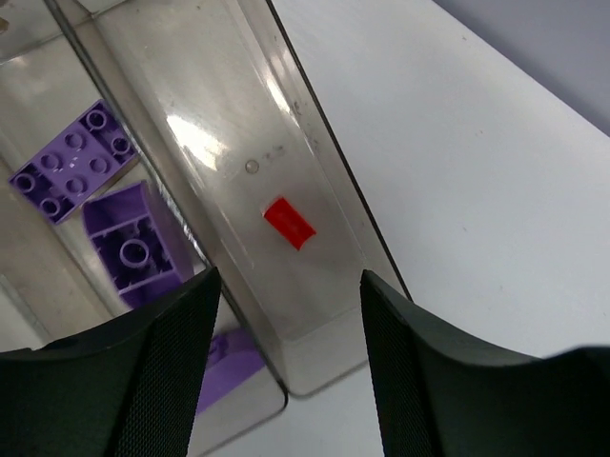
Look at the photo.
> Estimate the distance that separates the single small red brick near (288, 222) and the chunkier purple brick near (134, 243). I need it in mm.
83 millimetres
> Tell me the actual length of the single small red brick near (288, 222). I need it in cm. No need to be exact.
3 centimetres
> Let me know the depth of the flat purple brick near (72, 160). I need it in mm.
185 millimetres
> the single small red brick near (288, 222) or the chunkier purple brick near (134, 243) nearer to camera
The chunkier purple brick
